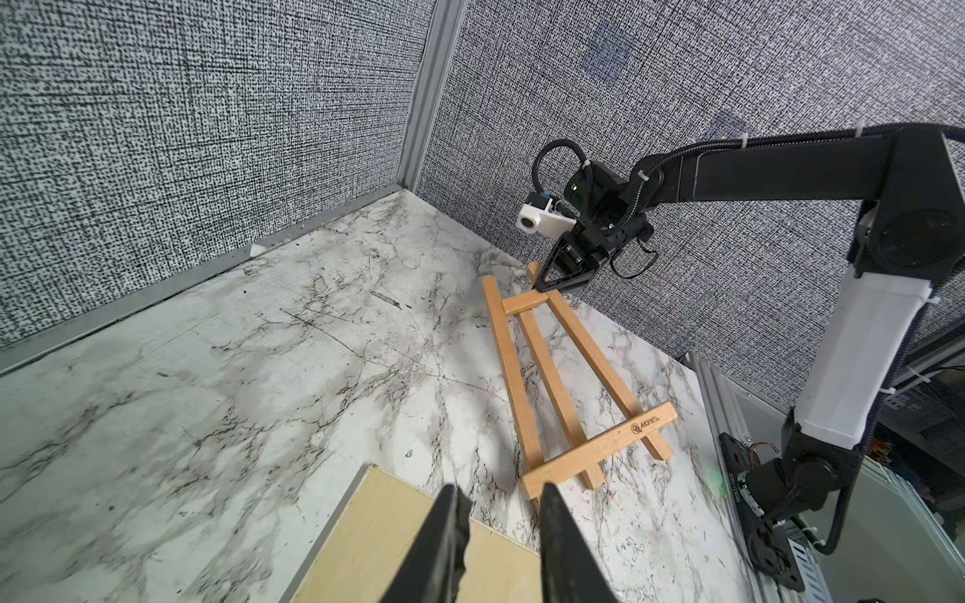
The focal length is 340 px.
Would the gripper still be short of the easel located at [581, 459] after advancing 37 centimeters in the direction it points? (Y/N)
N
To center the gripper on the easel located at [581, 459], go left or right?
right
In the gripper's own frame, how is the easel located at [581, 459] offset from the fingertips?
8.8 centimeters right; 18.7 centimeters down; 16.9 centimeters forward
